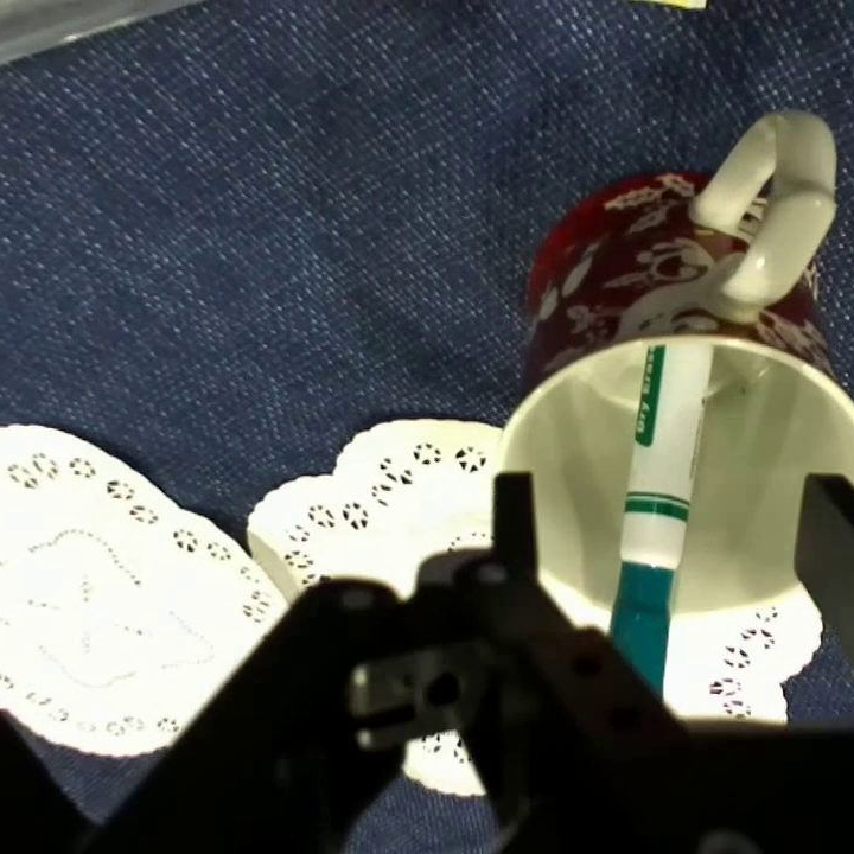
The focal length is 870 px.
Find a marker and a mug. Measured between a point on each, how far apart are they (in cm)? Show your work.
Marker: pixel (671, 456), depth ≈ 22.4 cm
Mug: pixel (612, 280), depth ≈ 21.1 cm
Offset across the image ≈ 4.6 cm
Depth offset = 22.4 − 21.1 = 1.3 cm
Straight-line distance = √(offset across the image² + depth offset²) = √(4.6² + 1.3²) = 4.8 cm
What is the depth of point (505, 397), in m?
0.309
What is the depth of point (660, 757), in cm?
8.1
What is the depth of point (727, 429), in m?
0.263
